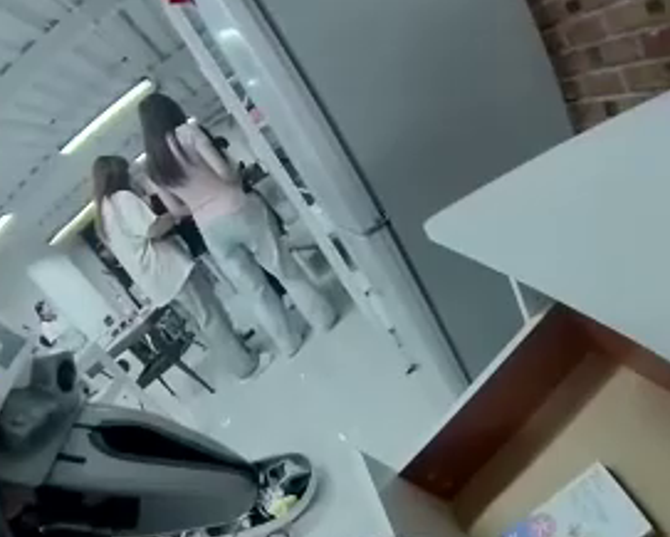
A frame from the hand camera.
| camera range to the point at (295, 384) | 204 centimeters |
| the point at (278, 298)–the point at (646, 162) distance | 219 centimeters |
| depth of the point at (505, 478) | 36 centimeters |
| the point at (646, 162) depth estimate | 25 centimeters |
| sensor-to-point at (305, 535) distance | 110 centimeters |
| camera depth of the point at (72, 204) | 443 centimeters |
